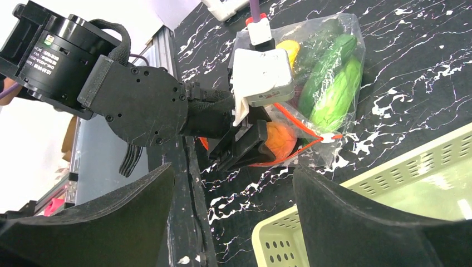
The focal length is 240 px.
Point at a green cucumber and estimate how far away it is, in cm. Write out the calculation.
Location: (335, 57)
Edge pixels: (314, 66), (333, 78)
Size in pixels = √((333 − 314)² + (78 − 66)²) = 22 px
Real size ≈ 2.9 cm
Depth = focal length × real size / size in pixels = 240 × 2.9 / 22 = 31.6 cm
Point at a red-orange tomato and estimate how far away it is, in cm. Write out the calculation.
Location: (280, 142)
Edge pixels: (279, 159), (282, 123)
Size in pixels = √((282 − 279)² + (159 − 123)²) = 36 px
Real size ≈ 5.1 cm
Depth = focal length × real size / size in pixels = 240 × 5.1 / 36 = 34.0 cm
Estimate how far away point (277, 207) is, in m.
0.35
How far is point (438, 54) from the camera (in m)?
0.29
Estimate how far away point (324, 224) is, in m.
0.10
